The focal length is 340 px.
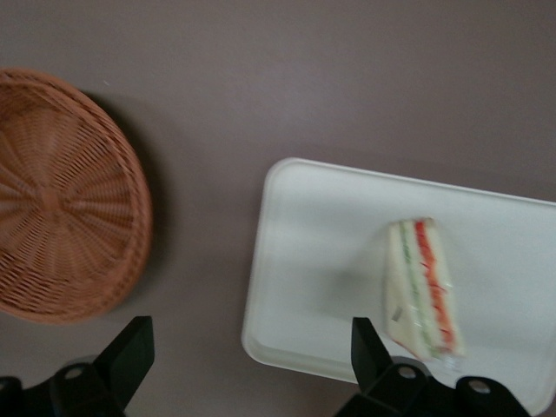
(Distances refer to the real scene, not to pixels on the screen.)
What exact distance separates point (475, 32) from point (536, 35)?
5.7cm

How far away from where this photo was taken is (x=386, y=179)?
37.9 centimetres

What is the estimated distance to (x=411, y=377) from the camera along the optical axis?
100 millimetres

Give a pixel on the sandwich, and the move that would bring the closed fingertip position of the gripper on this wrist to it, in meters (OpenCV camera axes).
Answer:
[420,291], offset (0.144, 0.021, 0.153)

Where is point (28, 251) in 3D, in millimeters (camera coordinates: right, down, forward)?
(-330, 50, 438)

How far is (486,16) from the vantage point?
1.098 ft

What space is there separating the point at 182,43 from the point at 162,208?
0.629ft

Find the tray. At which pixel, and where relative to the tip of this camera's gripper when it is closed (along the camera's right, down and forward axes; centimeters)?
(313, 252), offset (5.2, -0.5, 24.4)

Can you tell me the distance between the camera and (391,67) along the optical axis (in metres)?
0.355

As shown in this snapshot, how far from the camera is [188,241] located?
1.387 ft

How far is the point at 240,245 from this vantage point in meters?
0.416

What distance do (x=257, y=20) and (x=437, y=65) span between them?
0.196 m

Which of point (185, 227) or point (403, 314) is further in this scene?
point (185, 227)

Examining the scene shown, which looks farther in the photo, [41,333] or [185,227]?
[41,333]

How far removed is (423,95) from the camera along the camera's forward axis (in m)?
0.357

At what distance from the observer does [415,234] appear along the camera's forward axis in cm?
36.1

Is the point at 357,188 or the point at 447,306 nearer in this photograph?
the point at 447,306

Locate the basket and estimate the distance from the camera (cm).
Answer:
(62, 200), 42.0 cm

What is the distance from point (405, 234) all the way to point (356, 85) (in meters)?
0.170

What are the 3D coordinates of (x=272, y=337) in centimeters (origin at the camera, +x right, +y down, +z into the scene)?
(-1.0, 16.2, 43.7)
